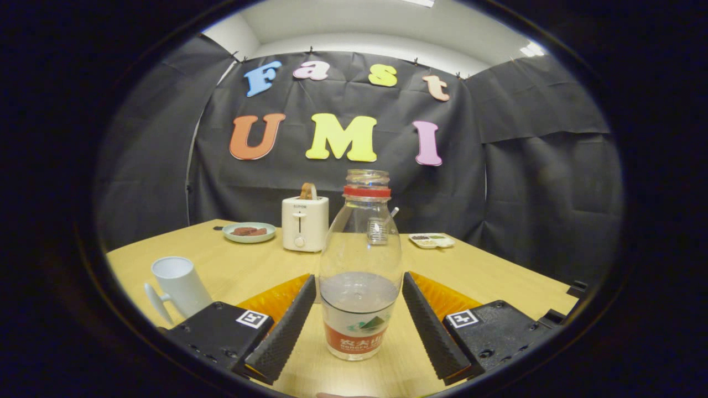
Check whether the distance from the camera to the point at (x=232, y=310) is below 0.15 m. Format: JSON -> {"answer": true}
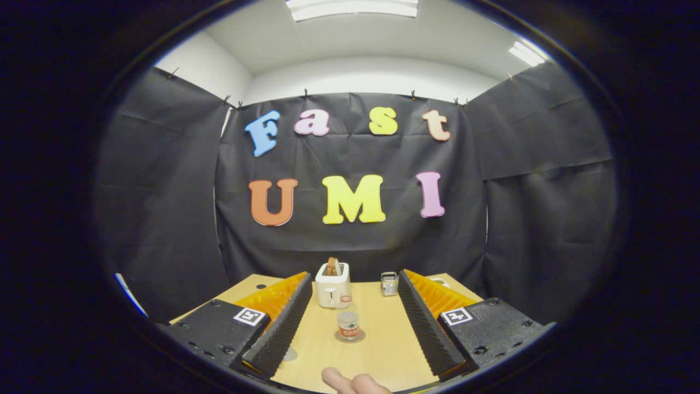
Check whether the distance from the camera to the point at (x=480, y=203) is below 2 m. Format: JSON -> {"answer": true}
